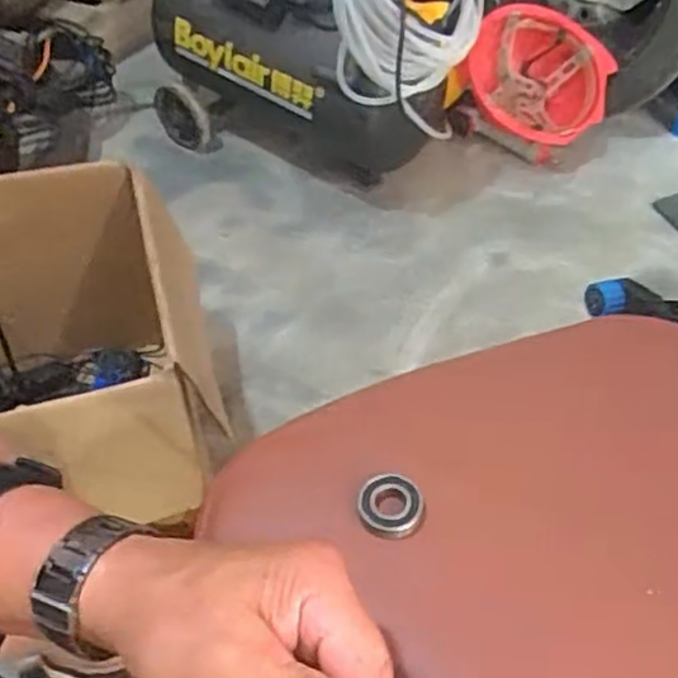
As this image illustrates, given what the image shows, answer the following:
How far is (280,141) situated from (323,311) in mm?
363

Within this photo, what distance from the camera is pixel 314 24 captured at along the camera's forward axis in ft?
3.743

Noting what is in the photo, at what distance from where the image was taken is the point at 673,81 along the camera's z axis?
129.1 cm

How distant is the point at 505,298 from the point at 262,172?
0.467 m

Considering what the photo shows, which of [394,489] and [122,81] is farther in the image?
[122,81]

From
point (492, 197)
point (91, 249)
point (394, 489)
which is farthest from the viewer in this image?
point (492, 197)

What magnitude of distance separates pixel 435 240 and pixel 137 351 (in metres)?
0.481

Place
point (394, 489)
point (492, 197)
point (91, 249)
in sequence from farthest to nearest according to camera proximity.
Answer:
point (492, 197) → point (91, 249) → point (394, 489)

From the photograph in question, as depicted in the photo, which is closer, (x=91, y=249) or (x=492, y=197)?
(x=91, y=249)

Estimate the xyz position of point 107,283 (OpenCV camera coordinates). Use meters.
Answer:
(-0.269, -0.064, 0.968)

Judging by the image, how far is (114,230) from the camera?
0.916 metres

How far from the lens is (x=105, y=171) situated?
2.843 feet

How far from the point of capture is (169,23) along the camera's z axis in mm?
1296

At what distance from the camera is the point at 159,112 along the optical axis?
1.376 metres

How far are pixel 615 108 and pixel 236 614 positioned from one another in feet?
4.368

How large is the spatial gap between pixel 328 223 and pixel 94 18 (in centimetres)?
63.3

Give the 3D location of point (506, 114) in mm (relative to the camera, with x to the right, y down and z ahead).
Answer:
(276, -360, 1249)

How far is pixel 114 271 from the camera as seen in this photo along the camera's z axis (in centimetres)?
95.6

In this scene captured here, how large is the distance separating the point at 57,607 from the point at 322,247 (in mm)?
897

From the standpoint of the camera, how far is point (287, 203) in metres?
1.249

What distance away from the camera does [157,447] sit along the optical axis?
69.5 cm

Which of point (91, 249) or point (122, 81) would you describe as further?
point (122, 81)

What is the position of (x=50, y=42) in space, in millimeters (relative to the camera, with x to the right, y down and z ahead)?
(-463, -483, 1362)
